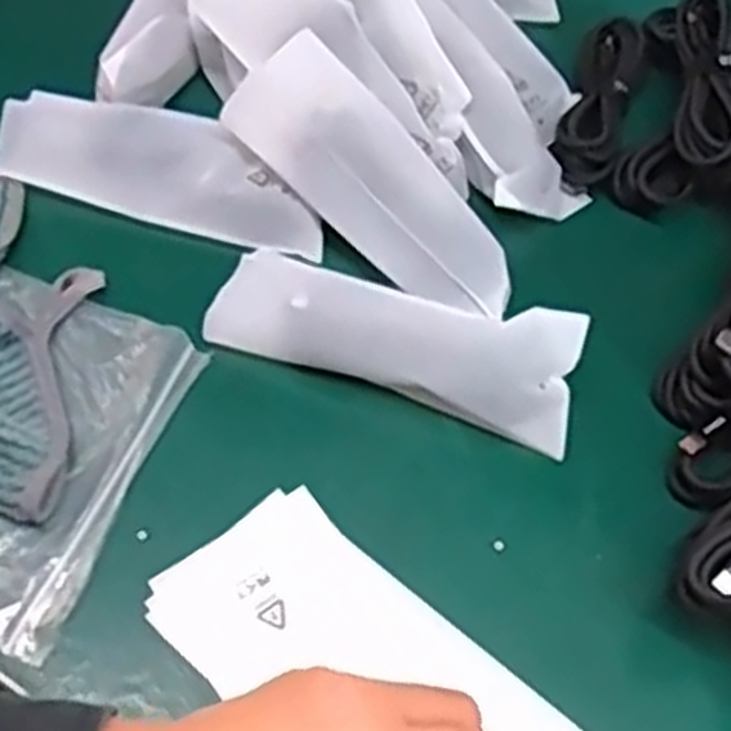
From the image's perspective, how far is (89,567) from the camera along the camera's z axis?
40.4cm

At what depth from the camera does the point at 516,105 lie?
526 mm

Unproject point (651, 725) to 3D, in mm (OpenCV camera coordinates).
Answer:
(109, 137, 402)

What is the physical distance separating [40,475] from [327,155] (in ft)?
0.62

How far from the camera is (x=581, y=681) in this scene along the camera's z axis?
0.41 m

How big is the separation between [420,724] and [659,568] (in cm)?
14.9

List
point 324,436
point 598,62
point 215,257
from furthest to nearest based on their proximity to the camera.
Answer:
point 598,62, point 215,257, point 324,436

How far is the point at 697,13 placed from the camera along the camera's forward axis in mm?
540

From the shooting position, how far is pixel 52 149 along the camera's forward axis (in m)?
0.50

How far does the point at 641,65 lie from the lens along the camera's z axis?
1.822 ft

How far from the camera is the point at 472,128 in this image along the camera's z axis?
1.685 ft

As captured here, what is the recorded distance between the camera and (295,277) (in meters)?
0.47

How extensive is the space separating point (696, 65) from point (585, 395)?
0.619ft

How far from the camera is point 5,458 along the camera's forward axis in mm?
417

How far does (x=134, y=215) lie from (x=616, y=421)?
0.780ft

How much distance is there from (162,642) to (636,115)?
14.12 inches

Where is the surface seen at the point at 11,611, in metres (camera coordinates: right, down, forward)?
(-0.132, 0.092, 0.393)

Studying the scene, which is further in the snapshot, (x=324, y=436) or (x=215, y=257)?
(x=215, y=257)

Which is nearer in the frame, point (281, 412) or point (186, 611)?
point (186, 611)

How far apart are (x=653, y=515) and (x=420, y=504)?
0.312 feet

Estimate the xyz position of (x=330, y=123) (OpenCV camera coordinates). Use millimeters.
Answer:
(-16, -108, 481)

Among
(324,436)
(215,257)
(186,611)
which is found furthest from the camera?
(215,257)

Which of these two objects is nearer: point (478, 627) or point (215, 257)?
point (478, 627)
